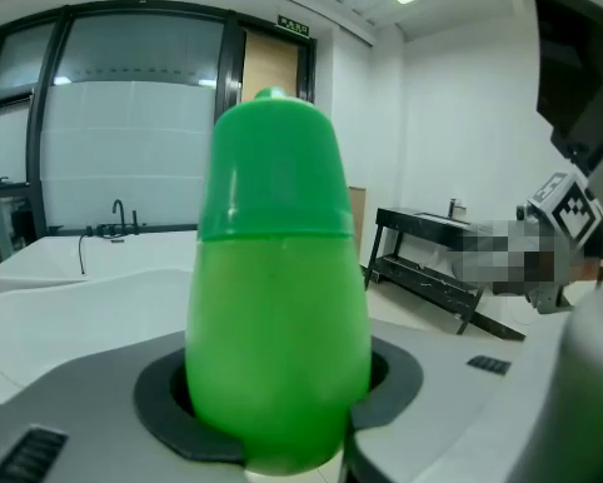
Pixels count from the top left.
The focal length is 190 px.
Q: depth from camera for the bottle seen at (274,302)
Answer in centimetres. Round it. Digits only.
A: 7
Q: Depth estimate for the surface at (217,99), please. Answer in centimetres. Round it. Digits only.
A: 118
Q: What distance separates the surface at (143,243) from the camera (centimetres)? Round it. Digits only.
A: 108
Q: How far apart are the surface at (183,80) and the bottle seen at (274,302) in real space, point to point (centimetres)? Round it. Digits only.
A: 193
